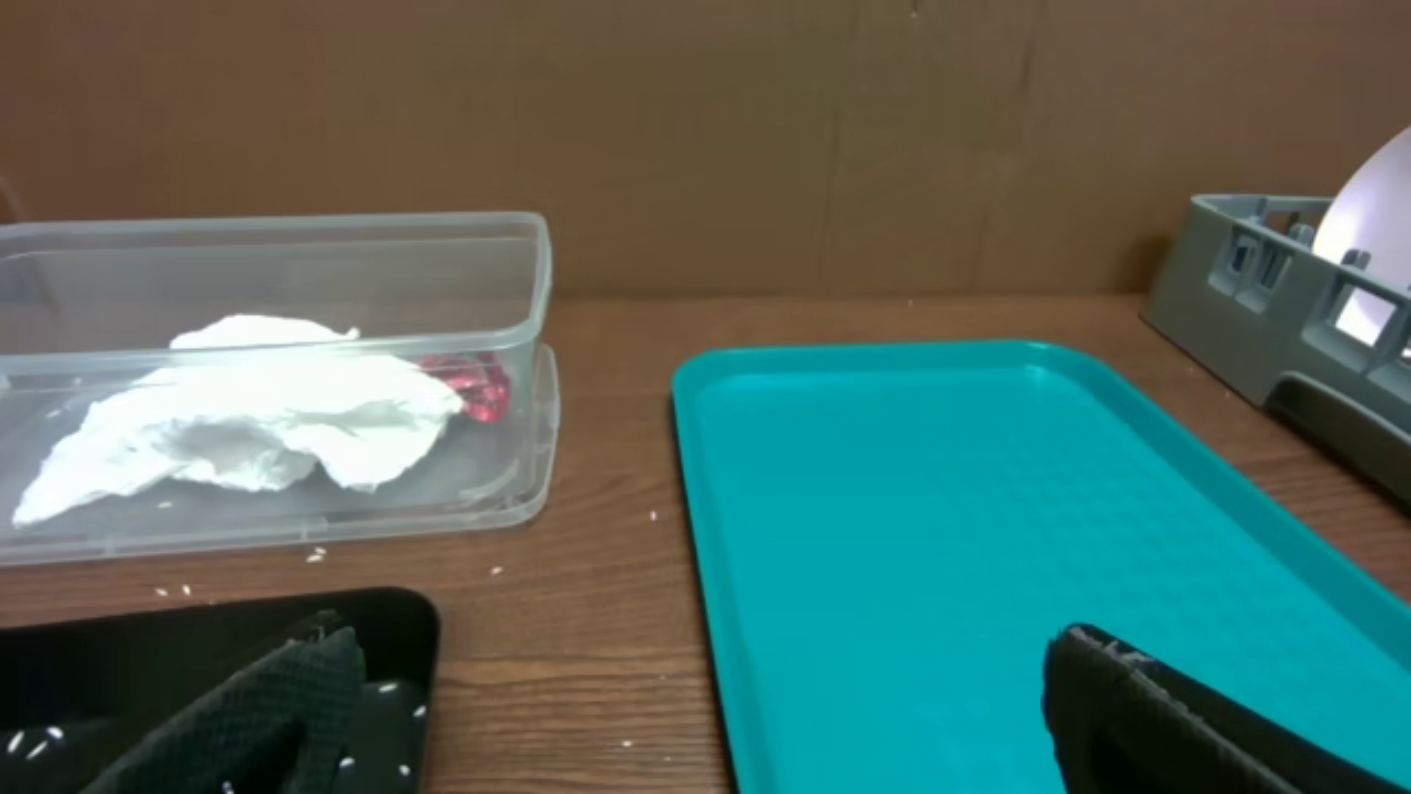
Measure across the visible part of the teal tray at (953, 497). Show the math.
True size ≈ 30.5 cm
Edges: (699, 575), (1343, 560)
Size in the image = √((1343 - 699)² + (575 - 560)²) = 644 px
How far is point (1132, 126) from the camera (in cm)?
58.5
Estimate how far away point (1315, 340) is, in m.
0.46
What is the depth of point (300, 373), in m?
0.33
